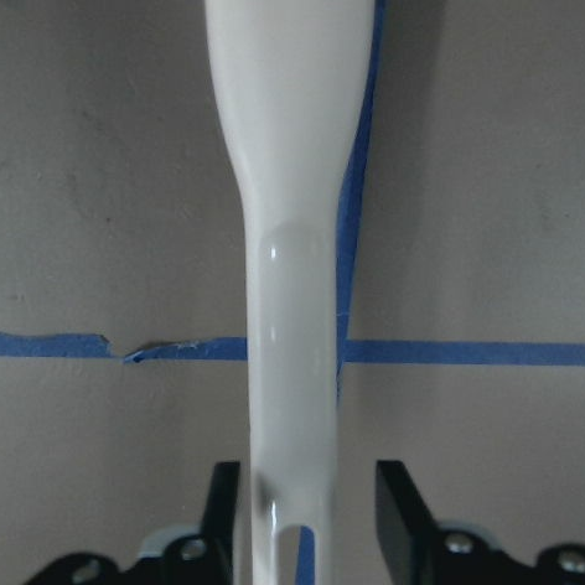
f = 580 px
How far do you have to raise or lower the gripper, in its own frame, to point straight at the white brush?
1) 12.5 cm down
2) 12.5 cm up
2
Find the left/right offset of the white brush relative to the tips of the gripper. Give it in centimetres.
0.6 cm to the left
